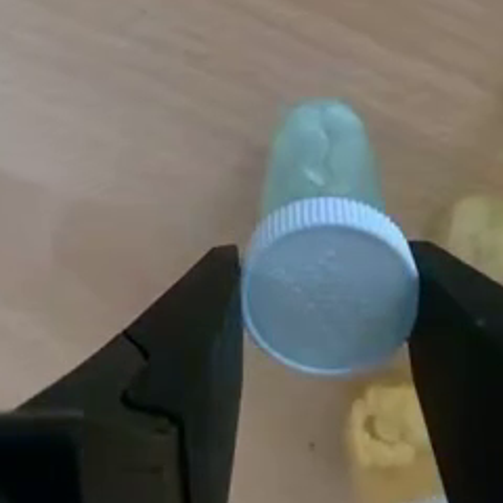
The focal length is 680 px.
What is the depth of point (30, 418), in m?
0.036
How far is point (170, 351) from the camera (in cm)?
6.9
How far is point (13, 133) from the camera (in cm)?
15.5
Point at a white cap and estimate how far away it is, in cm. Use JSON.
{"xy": [327, 269], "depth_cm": 9.5}
